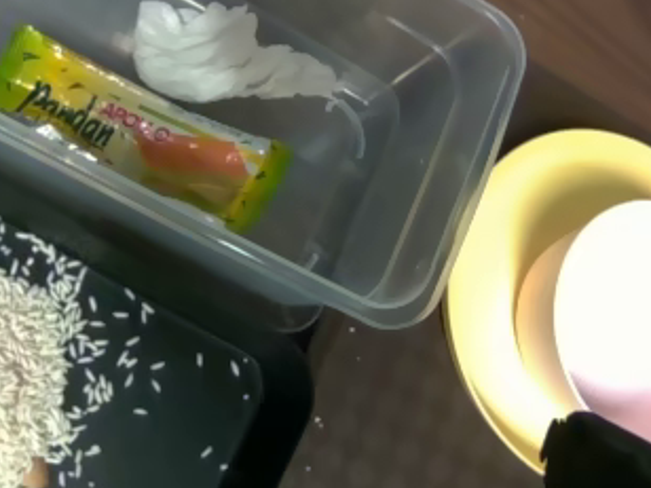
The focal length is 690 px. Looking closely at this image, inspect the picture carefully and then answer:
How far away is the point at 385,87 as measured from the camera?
1.110 ft

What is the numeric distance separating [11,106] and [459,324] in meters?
0.235

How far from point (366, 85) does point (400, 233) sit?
98 millimetres

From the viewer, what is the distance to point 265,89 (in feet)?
1.042

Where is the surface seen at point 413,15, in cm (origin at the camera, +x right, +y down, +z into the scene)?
(3.5, -9.3, 28.2)

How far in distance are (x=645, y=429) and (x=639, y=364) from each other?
0.119 ft

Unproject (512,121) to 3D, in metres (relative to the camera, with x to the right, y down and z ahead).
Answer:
(0.100, -0.067, 0.387)

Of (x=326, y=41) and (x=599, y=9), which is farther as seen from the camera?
(x=599, y=9)

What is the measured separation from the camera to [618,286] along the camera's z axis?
0.377m

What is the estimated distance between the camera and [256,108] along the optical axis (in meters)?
0.326

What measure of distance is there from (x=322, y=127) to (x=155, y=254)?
0.106 m

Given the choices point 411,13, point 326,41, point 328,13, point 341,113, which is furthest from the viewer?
point 341,113

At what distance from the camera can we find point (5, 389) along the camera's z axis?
276 mm

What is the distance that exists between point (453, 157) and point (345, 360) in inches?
4.60

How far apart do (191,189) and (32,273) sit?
7.9cm

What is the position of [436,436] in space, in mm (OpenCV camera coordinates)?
(52, 93, 347)

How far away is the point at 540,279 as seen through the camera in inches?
13.52

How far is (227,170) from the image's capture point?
1.003 ft

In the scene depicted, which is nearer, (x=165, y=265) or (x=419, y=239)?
(x=419, y=239)

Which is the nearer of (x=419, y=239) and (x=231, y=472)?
(x=419, y=239)

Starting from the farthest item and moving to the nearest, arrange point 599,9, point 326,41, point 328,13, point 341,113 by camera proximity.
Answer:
point 599,9 → point 341,113 → point 326,41 → point 328,13

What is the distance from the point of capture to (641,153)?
39.2cm

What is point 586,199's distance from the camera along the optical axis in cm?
39.2
